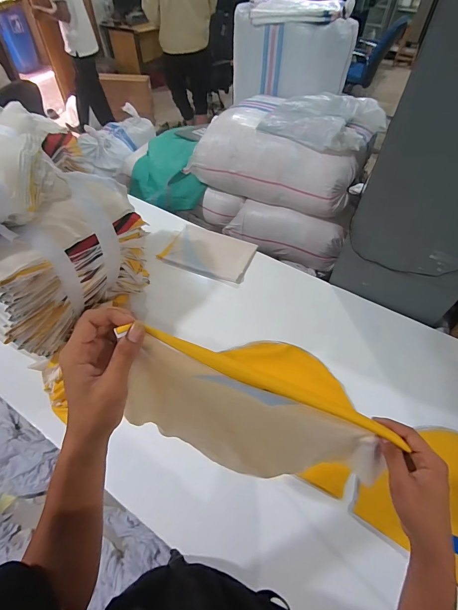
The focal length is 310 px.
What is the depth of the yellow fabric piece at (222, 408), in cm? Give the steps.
Edge pixels: (131, 371), (377, 475)
True span ~ 34.6 cm
Apparent span = sqrt((377 - 131)**2 + (475 - 371)**2) = 267 px
Depth = focal length * true span / apparent span = 310 * 34.6 / 267 = 40.2 cm
